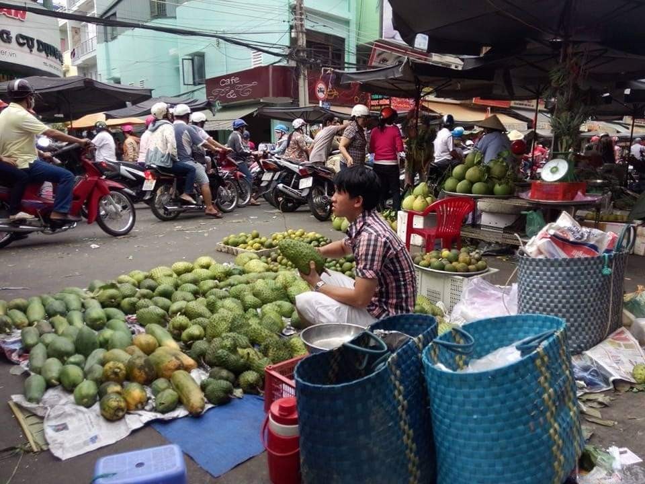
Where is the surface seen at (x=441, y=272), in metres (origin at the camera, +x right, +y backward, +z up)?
(1.09, -4.51, -0.28)

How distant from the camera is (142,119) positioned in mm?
19719

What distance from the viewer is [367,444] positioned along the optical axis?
5.98 ft

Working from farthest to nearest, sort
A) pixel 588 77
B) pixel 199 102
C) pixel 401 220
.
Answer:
pixel 199 102, pixel 588 77, pixel 401 220

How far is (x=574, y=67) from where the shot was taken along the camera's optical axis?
18.5 feet

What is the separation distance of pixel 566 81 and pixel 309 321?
424 centimetres

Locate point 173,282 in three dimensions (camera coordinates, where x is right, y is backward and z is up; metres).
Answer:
(-1.38, -4.55, -0.37)

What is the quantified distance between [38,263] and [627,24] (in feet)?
26.5

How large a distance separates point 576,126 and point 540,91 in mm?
4989

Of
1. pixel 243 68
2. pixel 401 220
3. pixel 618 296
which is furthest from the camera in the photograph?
pixel 243 68

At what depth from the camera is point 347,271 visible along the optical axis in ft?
16.4

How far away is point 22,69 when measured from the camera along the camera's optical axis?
52.5 ft

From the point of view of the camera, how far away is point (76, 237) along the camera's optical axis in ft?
25.6

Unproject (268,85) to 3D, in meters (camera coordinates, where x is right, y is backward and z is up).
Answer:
(-2.18, -19.94, 6.29)

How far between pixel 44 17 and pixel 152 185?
1226 cm

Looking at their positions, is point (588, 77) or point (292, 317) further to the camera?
point (588, 77)

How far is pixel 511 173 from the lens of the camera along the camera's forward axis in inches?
249

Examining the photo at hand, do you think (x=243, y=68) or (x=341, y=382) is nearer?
(x=341, y=382)

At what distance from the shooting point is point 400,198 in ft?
28.4

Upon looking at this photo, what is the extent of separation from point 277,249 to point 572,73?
12.9 feet

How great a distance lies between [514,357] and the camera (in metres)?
2.04

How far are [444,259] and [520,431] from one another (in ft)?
9.91
